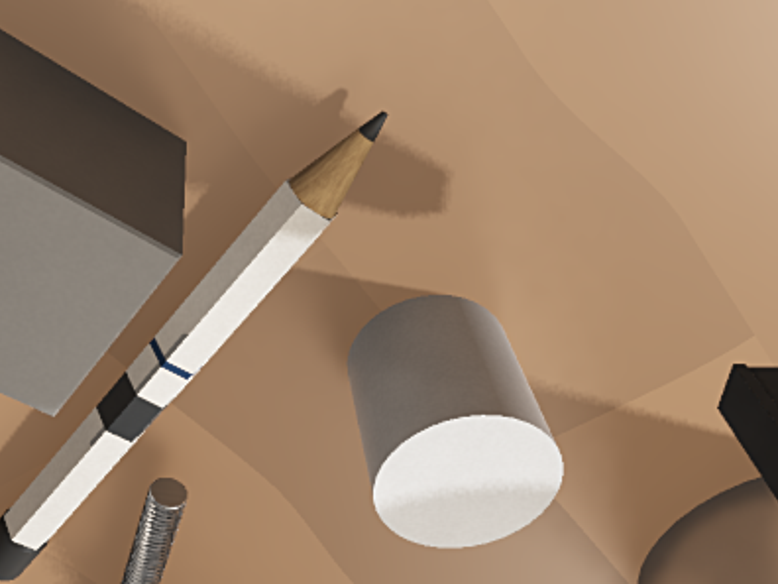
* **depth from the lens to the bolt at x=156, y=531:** 17.2 centimetres
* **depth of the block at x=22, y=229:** 10.6 centimetres
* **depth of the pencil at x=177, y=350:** 14.8 centimetres
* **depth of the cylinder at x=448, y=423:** 13.2 centimetres
